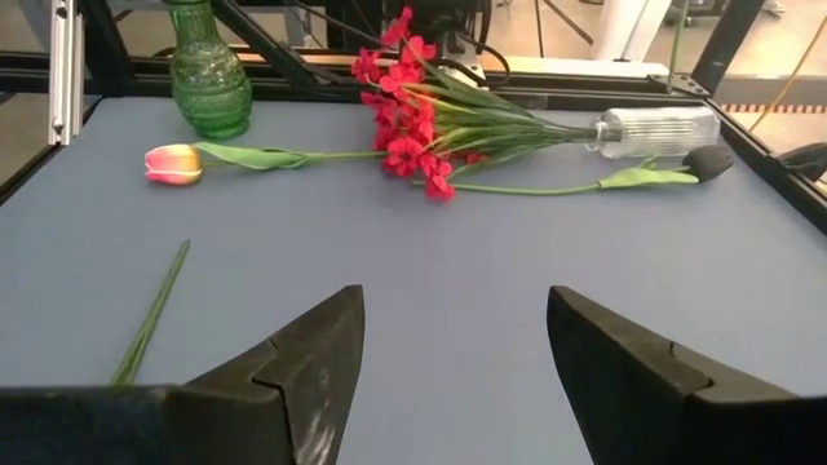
Input: If you had to point to where the green vase is, would you point left or right of centre?
Output: left
Input: Sideways bump of the green vase with the gripper: leading edge is left or right, camera view?
Output: left
